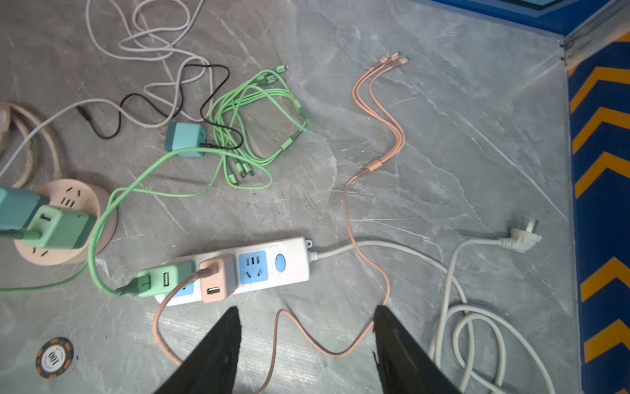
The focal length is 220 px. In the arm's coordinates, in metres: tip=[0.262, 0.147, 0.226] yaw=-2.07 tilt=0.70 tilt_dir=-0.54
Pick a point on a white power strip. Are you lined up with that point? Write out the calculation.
White power strip: at (287, 251)
Where the gripper would land if it went straight down: (300, 270)
Gap right in the picture ≈ -0.017 m
Gap up in the picture ≈ 0.023 m
Picture right, in the arm's axes = (cos(yaw), sin(yaw)) = (cos(-2.07), sin(-2.07)) = (-0.479, -0.878)
Picture up, in the arm's axes = (-sin(yaw), cos(yaw)) = (0.878, -0.479)
Move = gap right * picture right + gap up * picture up = -0.017 * (-0.479, -0.878) + 0.023 * (0.878, -0.479) = (0.028, 0.004) m
Target = tip + move = (0.262, 0.147) + (0.028, 0.004) = (0.290, 0.151) m
Length of the move = sqrt(0.028^2 + 0.004^2) = 0.028 m
Lined up (within 0.02 m)? 0.028 >= 0.02, so no
